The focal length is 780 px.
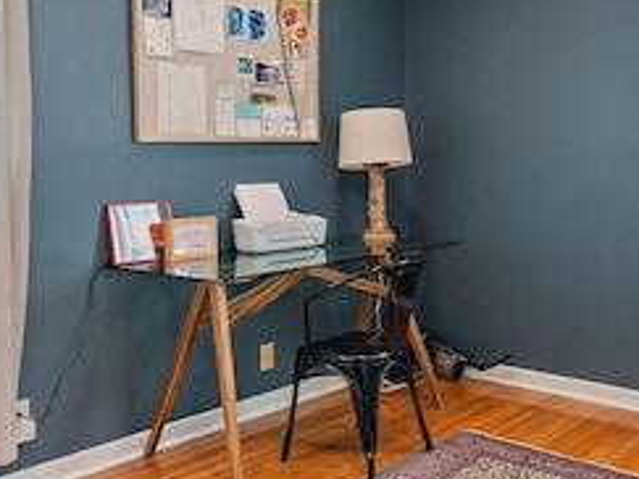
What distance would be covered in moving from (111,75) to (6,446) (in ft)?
4.39

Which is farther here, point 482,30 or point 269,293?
point 482,30

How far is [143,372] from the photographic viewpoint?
11.2ft

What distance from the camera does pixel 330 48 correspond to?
3870 mm

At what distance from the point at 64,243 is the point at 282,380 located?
1.20 meters

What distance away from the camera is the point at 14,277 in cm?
294

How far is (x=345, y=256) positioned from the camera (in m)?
3.31

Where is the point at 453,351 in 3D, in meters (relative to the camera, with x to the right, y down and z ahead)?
(0.71, 0.59, 4.12)

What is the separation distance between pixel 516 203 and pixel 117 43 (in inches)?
75.9

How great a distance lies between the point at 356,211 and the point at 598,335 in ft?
4.53

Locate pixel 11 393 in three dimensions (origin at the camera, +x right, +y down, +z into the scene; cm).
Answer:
(-97, 49, 296)

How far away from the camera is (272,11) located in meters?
3.59

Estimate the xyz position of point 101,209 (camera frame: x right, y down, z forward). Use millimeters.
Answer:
(-780, -127, 3210)

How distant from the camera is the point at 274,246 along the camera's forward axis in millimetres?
3440

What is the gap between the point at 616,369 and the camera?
136 inches

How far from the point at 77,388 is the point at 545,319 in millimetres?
2023

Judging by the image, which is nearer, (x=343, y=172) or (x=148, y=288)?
(x=148, y=288)

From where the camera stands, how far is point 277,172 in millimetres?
3734

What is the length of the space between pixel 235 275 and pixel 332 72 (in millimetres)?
1397

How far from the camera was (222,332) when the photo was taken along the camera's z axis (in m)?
2.90

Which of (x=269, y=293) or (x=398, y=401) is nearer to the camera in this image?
(x=269, y=293)
